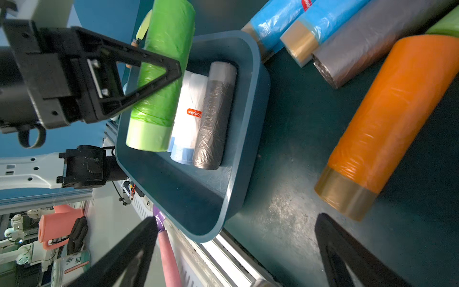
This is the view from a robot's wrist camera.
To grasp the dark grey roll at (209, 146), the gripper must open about 4 cm.
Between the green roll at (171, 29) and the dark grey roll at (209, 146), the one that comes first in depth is the green roll.
